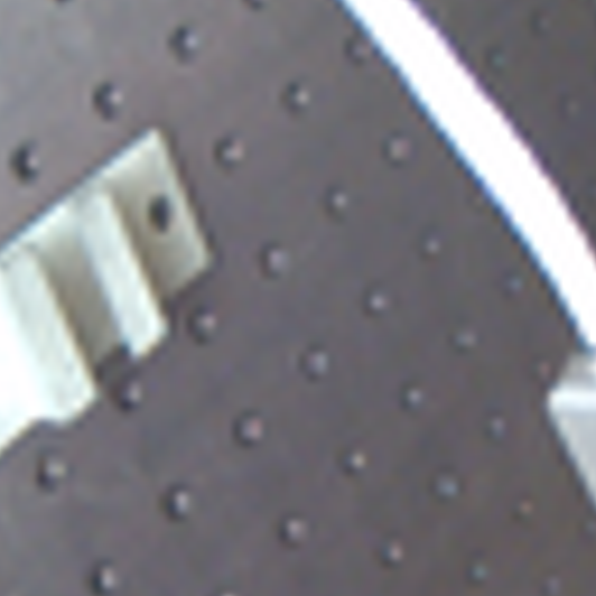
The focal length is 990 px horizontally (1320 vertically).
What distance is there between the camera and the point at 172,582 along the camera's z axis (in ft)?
0.80

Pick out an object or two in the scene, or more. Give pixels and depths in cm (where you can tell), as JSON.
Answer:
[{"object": "cable", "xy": [433, 69]}, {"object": "free fixture", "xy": [13, 330], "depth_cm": 22.1}]

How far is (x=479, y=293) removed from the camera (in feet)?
0.99

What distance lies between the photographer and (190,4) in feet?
0.83

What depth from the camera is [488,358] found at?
30.1cm

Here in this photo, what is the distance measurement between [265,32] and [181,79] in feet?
0.09

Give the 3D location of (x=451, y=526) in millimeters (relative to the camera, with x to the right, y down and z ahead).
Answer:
(46, 51, 291)

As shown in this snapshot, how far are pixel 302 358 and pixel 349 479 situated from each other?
29 millimetres

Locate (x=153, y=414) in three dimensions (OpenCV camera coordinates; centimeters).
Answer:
(-3.6, 2.1, 24.3)

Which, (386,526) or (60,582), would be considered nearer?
(60,582)

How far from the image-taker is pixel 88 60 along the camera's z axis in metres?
0.24

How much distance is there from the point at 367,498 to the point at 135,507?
0.07m

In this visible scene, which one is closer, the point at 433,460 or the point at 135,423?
the point at 135,423

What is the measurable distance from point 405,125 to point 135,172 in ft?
0.28

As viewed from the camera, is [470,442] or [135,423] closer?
[135,423]

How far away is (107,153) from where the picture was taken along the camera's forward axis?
0.24 m

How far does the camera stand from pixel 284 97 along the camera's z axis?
0.27 metres

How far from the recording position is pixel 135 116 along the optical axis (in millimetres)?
244
